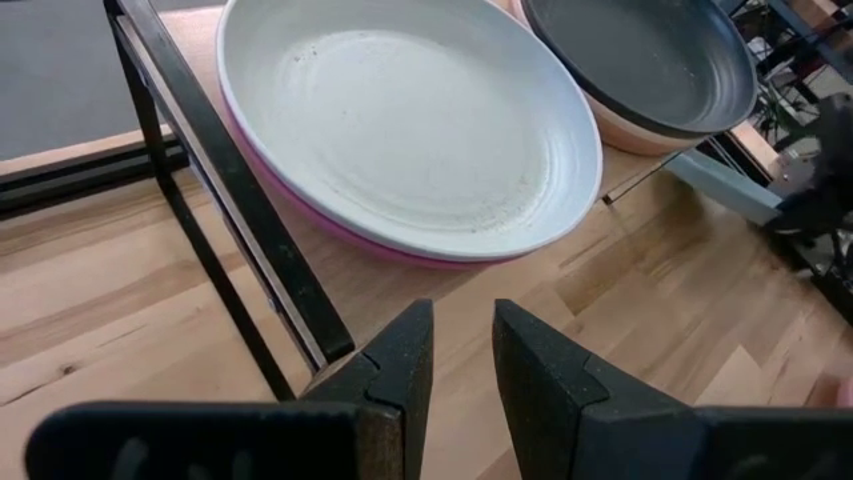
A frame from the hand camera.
| jaw alignment to the pale plate located at [413, 115] | left by 19 millimetres / up by 41 millimetres |
| end effector advance needed to reach the pale plate located at [413, 115] | 148 millimetres |
